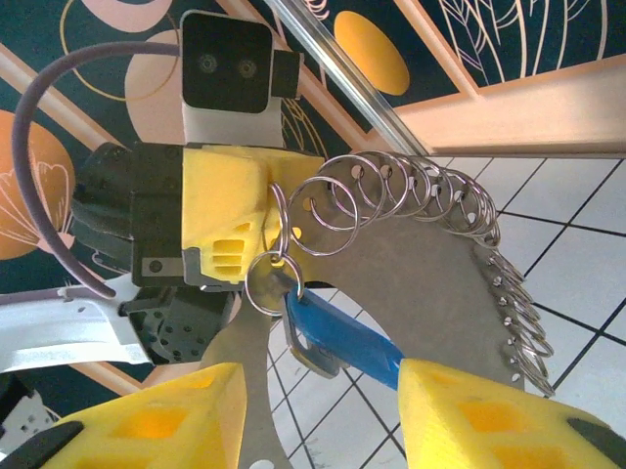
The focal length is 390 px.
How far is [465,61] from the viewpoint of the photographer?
1.734 feet

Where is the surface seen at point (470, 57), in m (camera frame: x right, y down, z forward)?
(0.212, -0.244, 0.514)

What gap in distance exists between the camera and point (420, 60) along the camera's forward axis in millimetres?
599

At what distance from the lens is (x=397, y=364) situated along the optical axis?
0.118m

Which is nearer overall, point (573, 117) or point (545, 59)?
point (545, 59)

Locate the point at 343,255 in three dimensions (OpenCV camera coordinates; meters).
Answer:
(0.010, 0.005, 0.125)

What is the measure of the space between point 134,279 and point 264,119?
102mm

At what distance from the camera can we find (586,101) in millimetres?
437

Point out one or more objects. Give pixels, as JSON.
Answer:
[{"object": "blue key", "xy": [342, 337]}, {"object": "keyring", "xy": [430, 210]}, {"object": "small split ring", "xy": [266, 285]}]

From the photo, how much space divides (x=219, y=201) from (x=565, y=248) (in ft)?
1.356

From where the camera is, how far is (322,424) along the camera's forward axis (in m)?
0.497

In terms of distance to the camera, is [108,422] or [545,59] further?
[545,59]

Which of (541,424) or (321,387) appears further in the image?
(321,387)

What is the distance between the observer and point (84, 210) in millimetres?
233

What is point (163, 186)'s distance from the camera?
179 millimetres

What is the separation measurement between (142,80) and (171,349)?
57.7cm

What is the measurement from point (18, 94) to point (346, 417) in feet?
2.366

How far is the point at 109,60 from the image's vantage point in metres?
0.665
